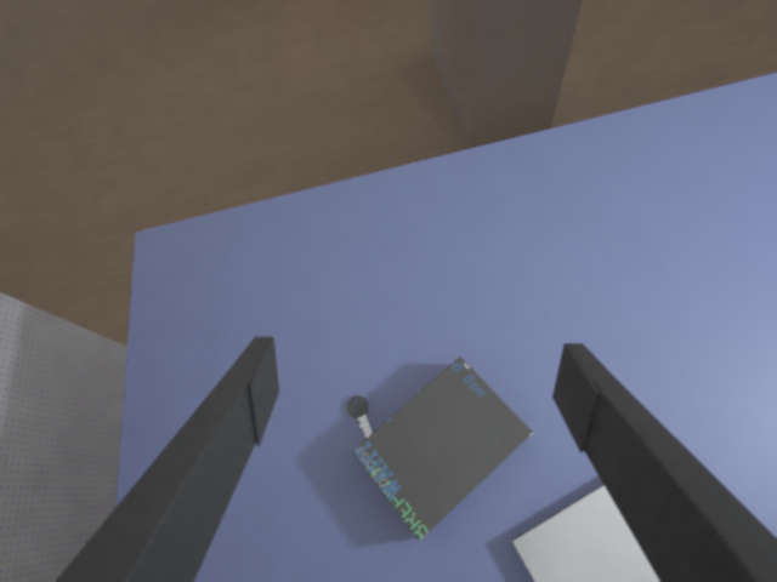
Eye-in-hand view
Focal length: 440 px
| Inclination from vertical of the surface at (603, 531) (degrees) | 90 |
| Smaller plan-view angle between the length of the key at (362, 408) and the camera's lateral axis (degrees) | 58 |
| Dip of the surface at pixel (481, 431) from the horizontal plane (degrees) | 0 |
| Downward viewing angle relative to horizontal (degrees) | 65 |
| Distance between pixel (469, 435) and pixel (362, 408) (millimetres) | 94 |
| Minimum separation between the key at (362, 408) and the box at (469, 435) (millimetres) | 4 |
